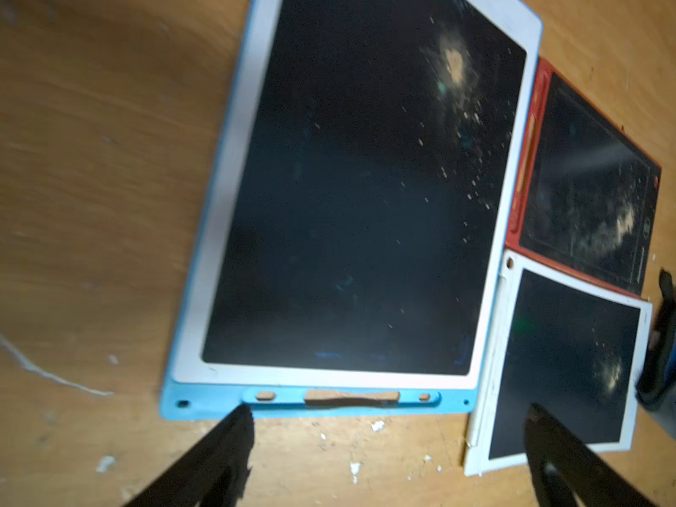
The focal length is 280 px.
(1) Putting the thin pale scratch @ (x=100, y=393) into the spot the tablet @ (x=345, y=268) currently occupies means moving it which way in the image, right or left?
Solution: right
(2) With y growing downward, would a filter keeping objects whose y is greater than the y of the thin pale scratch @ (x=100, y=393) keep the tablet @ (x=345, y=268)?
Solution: no
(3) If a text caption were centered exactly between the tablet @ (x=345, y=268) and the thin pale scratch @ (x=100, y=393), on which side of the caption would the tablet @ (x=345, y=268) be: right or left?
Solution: right
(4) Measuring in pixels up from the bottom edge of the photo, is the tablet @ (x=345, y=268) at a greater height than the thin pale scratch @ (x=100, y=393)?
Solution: yes
